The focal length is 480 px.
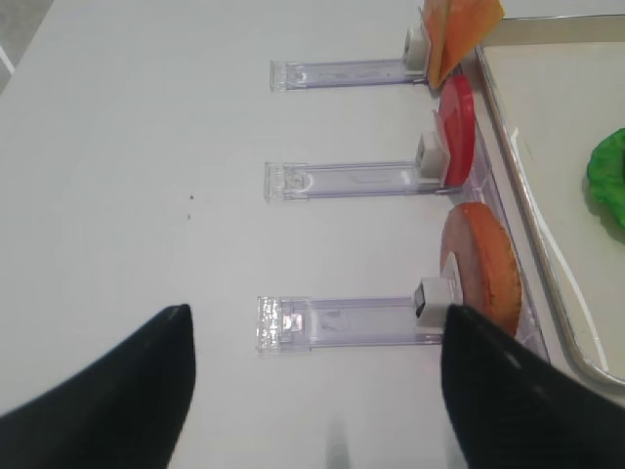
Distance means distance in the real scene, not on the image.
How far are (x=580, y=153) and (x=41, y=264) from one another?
441mm

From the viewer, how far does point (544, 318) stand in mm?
326

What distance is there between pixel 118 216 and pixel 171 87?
0.525ft

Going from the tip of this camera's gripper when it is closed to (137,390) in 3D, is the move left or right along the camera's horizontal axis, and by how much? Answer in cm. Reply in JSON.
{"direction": "left", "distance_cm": 3.3}

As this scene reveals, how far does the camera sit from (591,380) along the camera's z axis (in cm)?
30.0

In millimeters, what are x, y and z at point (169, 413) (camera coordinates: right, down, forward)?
(-31, 43, 103)

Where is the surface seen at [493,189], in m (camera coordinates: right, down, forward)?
(0.145, -0.019, 0.387)

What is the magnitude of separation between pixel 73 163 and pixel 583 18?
506 millimetres

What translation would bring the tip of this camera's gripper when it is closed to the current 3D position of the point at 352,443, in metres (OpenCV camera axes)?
(0.022, 0.108, 0.162)

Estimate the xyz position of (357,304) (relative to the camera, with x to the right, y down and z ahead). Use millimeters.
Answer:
(31, 64, 335)

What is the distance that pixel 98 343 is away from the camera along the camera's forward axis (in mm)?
327

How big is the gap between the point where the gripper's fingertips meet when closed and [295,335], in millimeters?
211

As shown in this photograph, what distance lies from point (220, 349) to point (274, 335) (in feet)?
0.122

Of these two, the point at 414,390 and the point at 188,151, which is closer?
the point at 414,390

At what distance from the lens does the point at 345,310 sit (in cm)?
33.3

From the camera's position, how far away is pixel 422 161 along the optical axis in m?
0.376

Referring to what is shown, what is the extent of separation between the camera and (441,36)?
1.366 ft

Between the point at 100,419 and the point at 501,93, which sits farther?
the point at 501,93

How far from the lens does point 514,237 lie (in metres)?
0.363

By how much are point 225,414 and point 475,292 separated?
0.550 ft

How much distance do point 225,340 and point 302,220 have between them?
0.110 m

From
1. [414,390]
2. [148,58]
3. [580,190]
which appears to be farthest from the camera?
[148,58]

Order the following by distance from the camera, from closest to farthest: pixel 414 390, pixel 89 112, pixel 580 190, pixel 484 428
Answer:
pixel 484 428 → pixel 414 390 → pixel 580 190 → pixel 89 112

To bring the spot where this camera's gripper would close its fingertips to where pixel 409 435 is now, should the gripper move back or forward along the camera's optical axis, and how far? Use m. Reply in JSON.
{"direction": "forward", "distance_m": 0.164}

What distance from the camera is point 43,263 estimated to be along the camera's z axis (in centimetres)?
36.7

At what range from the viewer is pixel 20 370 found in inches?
12.50
